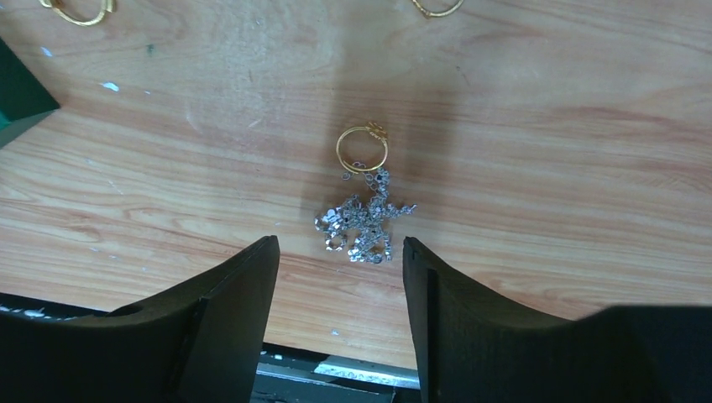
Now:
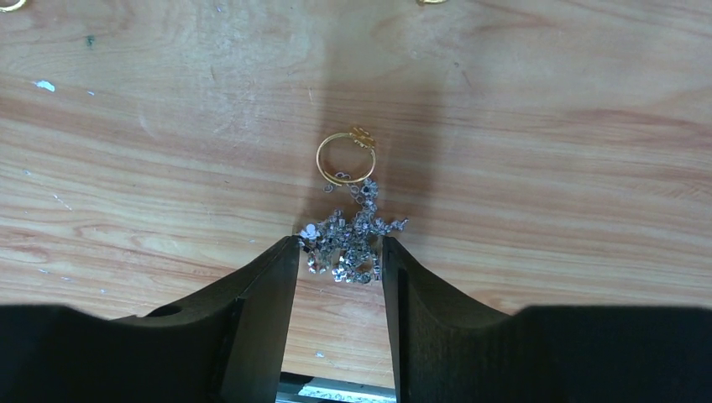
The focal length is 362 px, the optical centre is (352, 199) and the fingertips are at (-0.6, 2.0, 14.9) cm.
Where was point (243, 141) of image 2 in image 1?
[273, 134]
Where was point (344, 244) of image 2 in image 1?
[359, 226]
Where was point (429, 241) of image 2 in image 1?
[435, 225]
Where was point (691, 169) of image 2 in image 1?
[668, 160]
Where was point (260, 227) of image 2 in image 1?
[285, 211]
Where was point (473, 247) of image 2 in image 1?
[474, 231]
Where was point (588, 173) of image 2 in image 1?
[575, 164]
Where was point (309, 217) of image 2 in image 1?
[329, 202]
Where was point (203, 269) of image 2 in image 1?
[233, 250]
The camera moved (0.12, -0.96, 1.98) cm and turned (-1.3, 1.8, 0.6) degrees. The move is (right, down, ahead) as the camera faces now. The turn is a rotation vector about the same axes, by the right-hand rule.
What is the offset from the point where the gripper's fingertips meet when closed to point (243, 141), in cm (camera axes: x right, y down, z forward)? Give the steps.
Match in image 1: (273, 134)
Lens distortion: small
Without the rotation = (273, 134) rotated by (1.3, -1.8, -0.6) degrees = (260, 126)
Disparity in x = 260 - 243 = 17 px
Pixels from centre = 260 - 352 = -92 px
Depth = (focal length * move right - pixels from centre * move ahead) / disparity = (362 * 0.12 - (-92) * 1.98) / 17 = (43.44 - (-182.16)) / 17 = 225.6 / 17 = 13.3 cm
Right of the camera = (x - centre x) * depth / focal length = (243 - 352) * 13.3 / 362 = -4.0 cm
Down from the camera = (y - centre y) * depth / focal length = (141 - 199) * 13.3 / 362 = -2.1 cm
Offset = (right, down, depth) - fingertips = (-4.0, -2.1, 13.3) - (-0.6, 2.0, 14.9) = (-3.4, -4.1, -1.6) cm
Between the fingers? no
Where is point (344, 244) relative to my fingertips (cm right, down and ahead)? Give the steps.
Match in image 1: (359, 226)
Lens distortion: small
Without the rotation = (359, 226) rotated by (1.3, -1.8, -0.6) degrees = (348, 218)
Disparity in y = 218 - 244 = -26 px
Pixels from centre = 218 - 199 = 19 px
Depth = (focal length * move down - pixels from centre * move ahead) / disparity = (362 * (-0.96) - 19 * 1.98) / (-26) = (-347.52 - 37.62) / (-26) = -385.14 / (-26) = 14.8 cm
Right of the camera = (x - centre x) * depth / focal length = (344 - 352) * 14.8 / 362 = -0.3 cm
Down from the camera = (y - centre y) * depth / focal length = (244 - 199) * 14.8 / 362 = 1.8 cm
Offset = (right, down, depth) - fingertips = (-0.3, 1.8, 14.8) - (-0.6, 2.0, 14.9) = (0.3, -0.2, -0.1) cm
Between the fingers? yes
